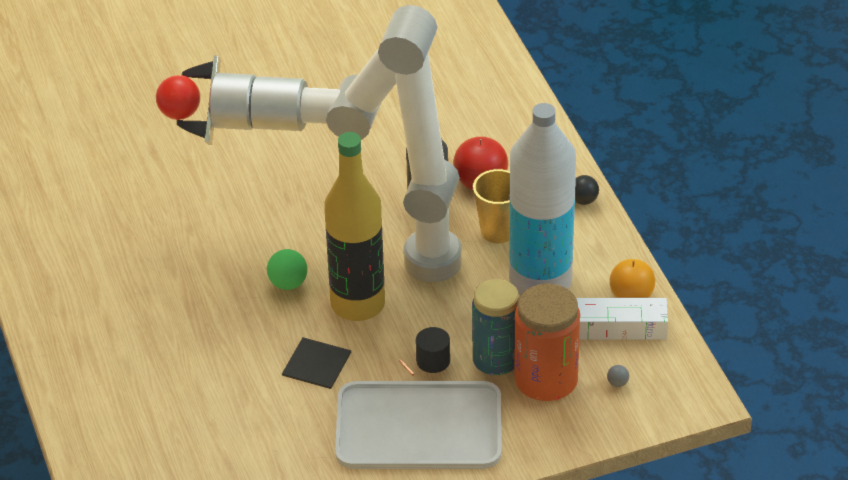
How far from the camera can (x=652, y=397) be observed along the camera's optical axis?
131.74 inches

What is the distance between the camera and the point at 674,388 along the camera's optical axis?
3357mm

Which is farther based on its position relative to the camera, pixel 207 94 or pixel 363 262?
pixel 207 94

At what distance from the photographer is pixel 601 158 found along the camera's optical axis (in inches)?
195.13

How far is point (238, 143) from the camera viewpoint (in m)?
3.722

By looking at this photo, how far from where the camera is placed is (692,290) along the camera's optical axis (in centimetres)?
469.2

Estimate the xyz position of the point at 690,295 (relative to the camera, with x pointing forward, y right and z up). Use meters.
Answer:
(4.682, 0.496, -0.103)

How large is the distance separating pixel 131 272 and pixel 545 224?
59.8 cm

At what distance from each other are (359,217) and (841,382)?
148.5 centimetres

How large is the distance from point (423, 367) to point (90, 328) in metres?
0.466

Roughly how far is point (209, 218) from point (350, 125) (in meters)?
0.330

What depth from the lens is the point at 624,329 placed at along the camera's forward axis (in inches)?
134.17

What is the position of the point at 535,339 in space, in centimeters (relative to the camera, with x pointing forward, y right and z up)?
(325.9, 14.4, -12.9)

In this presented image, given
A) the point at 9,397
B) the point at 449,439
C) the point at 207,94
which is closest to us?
the point at 449,439

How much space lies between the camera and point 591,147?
498.0cm

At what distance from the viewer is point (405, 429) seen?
130.30 inches

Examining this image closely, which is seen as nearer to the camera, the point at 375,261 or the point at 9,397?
the point at 375,261
